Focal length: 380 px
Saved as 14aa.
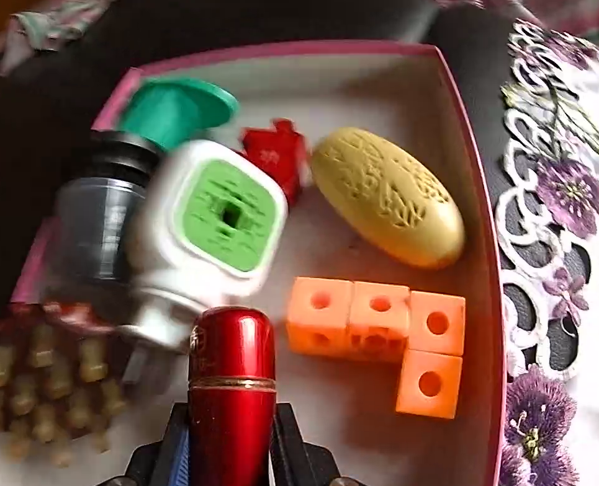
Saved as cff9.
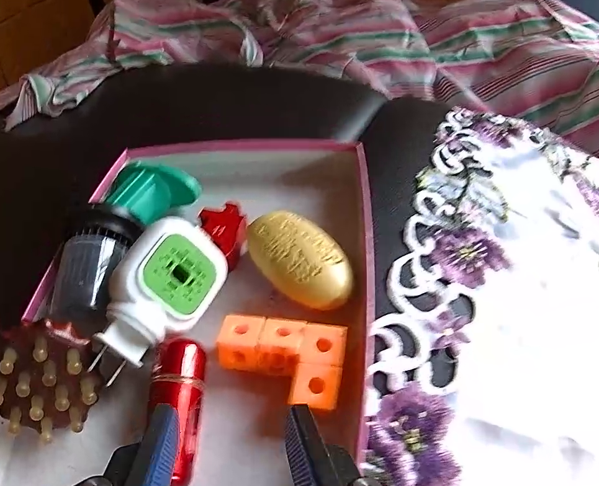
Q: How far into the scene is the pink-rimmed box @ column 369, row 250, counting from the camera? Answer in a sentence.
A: The camera sees the pink-rimmed box @ column 369, row 250 at a depth of 19.8 cm.
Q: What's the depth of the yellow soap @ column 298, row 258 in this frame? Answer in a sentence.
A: Seen from the camera, the yellow soap @ column 298, row 258 lies at a depth of 19.8 cm.
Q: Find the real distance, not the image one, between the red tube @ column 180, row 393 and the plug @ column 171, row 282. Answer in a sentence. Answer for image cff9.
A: As the crow flies, the red tube @ column 180, row 393 to the plug @ column 171, row 282 is 5.4 cm.
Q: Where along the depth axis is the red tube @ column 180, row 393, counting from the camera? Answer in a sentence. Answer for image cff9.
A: From where the picture was taken, the red tube @ column 180, row 393 is about 15.4 cm away.
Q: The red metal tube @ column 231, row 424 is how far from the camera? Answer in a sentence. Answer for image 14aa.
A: In camera coordinates, the red metal tube @ column 231, row 424 has a depth of 9.2 cm.
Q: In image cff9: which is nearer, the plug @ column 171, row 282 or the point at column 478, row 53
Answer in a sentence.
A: Of the point at column 478, row 53 and the plug @ column 171, row 282, the one nearer the lens is the plug @ column 171, row 282.
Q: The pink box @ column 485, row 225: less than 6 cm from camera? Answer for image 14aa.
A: no
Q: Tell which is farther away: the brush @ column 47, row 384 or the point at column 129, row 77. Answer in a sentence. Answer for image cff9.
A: As for the brush @ column 47, row 384 and the point at column 129, row 77, the farther away is the point at column 129, row 77.
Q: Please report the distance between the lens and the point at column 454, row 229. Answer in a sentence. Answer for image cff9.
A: The point at column 454, row 229 lies at roughly 25.5 cm from the camera.
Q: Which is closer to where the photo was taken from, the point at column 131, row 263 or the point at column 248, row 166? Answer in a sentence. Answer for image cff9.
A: Looking at the point at column 131, row 263 and the point at column 248, row 166, the camera sits closer to the point at column 131, row 263.
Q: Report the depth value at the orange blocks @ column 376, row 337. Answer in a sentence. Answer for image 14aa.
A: The camera sees the orange blocks @ column 376, row 337 at a depth of 11.9 cm.
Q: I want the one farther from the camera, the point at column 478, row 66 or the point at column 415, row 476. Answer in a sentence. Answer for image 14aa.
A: Of the two, the point at column 478, row 66 and the point at column 415, row 476, the farther is the point at column 478, row 66.
